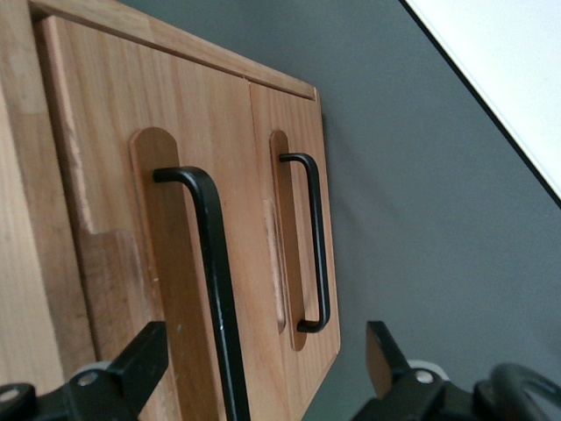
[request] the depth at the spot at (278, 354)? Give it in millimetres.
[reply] 289 mm.
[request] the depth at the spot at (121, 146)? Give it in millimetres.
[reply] 158 mm.
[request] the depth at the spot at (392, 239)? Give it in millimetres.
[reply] 408 mm.
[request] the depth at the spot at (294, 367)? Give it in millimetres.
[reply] 319 mm.
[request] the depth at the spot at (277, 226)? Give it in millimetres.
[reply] 301 mm.
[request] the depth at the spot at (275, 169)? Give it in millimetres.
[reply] 300 mm.
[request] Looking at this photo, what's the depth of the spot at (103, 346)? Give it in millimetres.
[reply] 152 mm.
